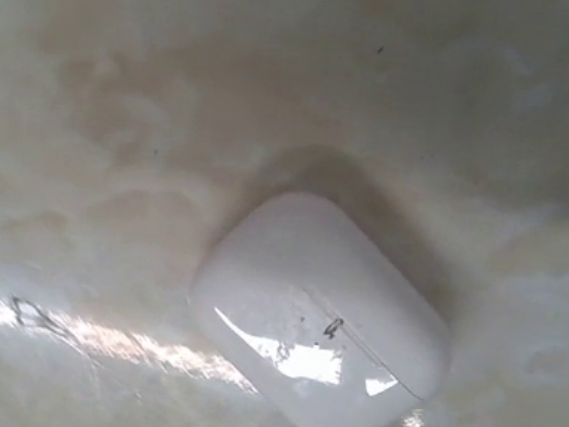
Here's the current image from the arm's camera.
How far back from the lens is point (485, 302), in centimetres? Approximately 14.7 centimetres.
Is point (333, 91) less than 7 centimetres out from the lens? no
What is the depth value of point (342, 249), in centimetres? About 12.7 centimetres from the camera.
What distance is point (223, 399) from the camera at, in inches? Depth: 6.2 inches.
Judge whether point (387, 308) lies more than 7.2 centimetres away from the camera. yes
